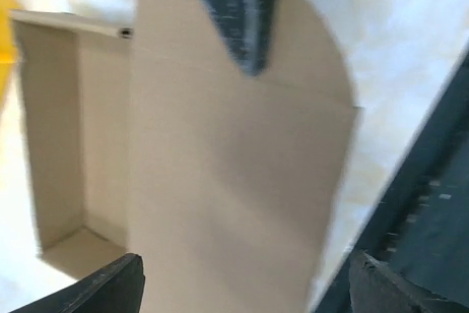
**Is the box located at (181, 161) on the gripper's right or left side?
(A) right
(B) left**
B

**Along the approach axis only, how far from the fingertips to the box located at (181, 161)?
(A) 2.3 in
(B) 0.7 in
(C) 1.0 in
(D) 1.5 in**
A

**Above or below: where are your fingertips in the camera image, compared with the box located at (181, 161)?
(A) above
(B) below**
B

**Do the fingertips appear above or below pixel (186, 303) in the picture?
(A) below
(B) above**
B

